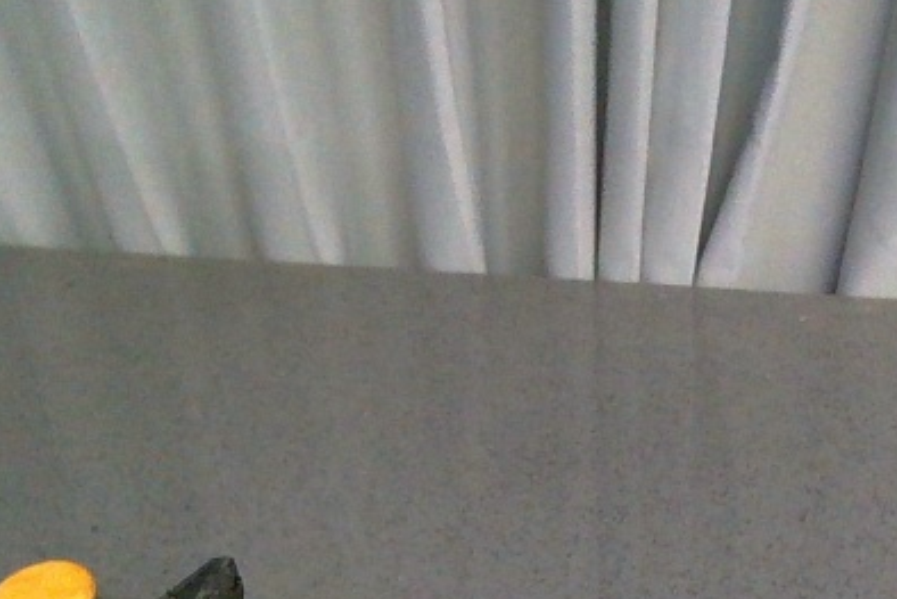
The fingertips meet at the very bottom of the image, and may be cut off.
fingertip-to-yellow button distance: 11.3in
